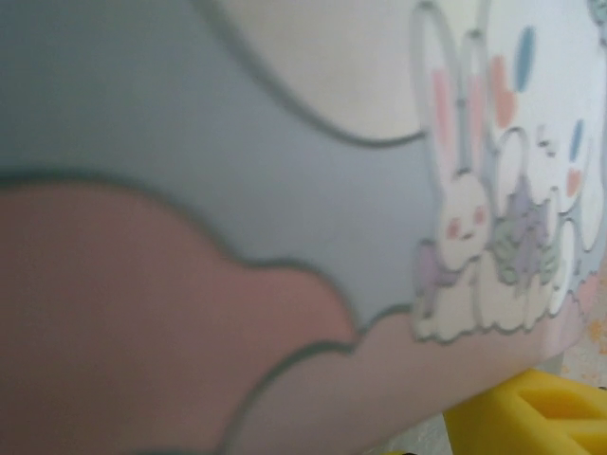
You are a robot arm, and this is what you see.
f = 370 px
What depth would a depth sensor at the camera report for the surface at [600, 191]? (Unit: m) Approximately 0.090m.
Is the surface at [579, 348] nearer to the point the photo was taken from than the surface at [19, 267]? No.
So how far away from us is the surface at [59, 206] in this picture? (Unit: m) Approximately 0.022m.
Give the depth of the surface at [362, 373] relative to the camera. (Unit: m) Approximately 0.035m.
